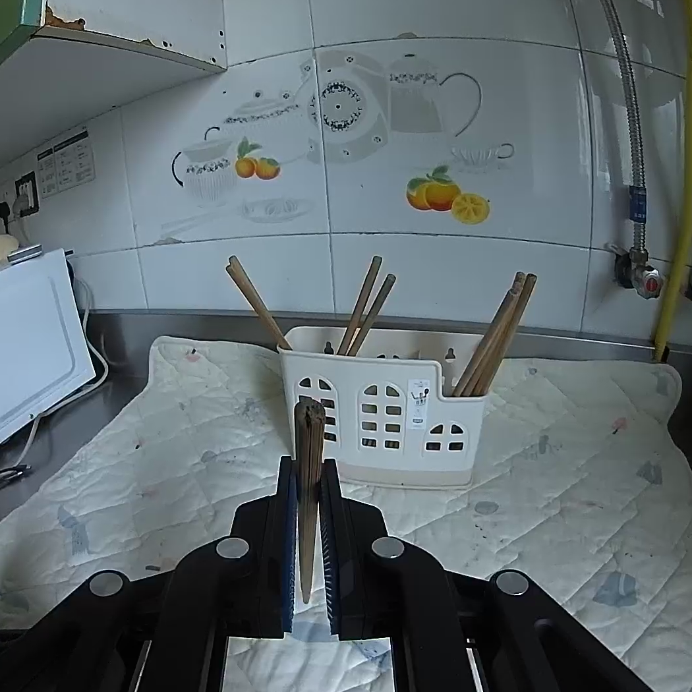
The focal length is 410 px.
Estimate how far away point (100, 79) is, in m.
0.354
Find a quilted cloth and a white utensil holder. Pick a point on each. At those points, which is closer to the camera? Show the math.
Quilted cloth: at (583, 495), depth ~ 32.8 cm
White utensil holder: at (389, 433), depth ~ 36.8 cm
Compare the depths: 32.8 < 36.8
Answer: quilted cloth
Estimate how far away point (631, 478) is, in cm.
33.0
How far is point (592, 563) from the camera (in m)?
0.254
